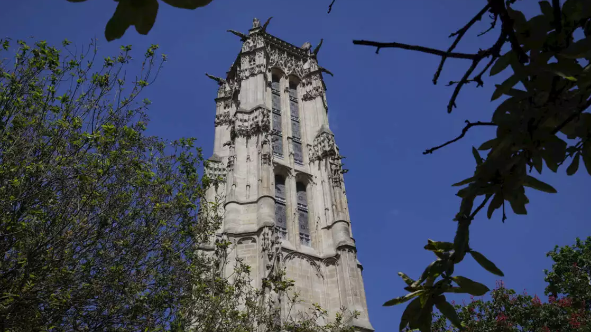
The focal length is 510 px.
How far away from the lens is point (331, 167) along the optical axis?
83.8 feet

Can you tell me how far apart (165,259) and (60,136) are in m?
3.03

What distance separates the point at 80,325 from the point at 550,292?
19488 millimetres

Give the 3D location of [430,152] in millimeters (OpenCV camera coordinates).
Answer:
(665, -68, 2537)

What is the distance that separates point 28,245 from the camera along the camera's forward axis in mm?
7403

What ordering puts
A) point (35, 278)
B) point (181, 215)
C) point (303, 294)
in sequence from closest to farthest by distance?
point (35, 278), point (181, 215), point (303, 294)

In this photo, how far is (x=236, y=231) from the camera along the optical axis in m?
20.7

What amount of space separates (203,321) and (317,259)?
39.6 ft

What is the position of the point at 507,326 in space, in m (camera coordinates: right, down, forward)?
(6.58, 4.98, 16.01)

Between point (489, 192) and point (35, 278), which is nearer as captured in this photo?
point (489, 192)

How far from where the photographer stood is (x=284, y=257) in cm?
2078

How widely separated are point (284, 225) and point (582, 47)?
69.5 ft

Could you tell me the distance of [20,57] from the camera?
29.9 ft

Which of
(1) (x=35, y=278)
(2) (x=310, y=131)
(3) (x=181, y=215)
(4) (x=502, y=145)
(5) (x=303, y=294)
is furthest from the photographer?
(2) (x=310, y=131)

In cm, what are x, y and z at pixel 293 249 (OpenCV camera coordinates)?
(-10, 350, 2133)

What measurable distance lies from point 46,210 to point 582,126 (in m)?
8.07

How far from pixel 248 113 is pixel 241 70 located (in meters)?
4.63

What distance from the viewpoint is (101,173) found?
8804 mm

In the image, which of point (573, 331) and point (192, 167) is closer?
point (192, 167)

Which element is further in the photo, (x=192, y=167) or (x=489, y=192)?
(x=192, y=167)

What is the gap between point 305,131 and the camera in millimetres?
28477

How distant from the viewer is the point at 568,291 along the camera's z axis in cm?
1966

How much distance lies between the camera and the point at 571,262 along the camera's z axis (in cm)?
2144
